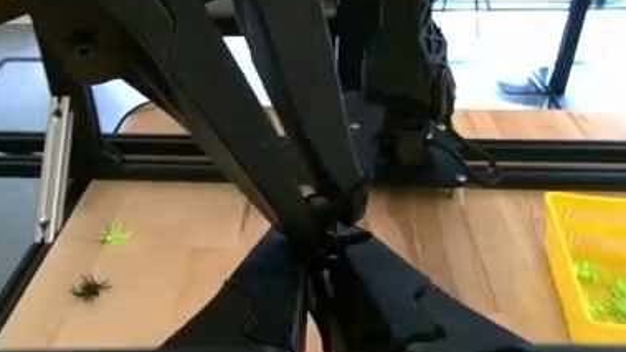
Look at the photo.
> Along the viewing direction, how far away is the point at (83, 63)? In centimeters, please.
That's 11.8 centimeters.
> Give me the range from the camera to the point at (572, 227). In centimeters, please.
Depth: 51.8 centimeters.
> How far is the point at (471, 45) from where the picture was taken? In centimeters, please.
Maybe 276.4 centimeters.
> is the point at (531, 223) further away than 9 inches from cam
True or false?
True
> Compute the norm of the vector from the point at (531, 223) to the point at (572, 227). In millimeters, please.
That's roughly 51 millimeters.
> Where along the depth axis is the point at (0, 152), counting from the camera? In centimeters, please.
It's roughly 62.8 centimeters from the lens.
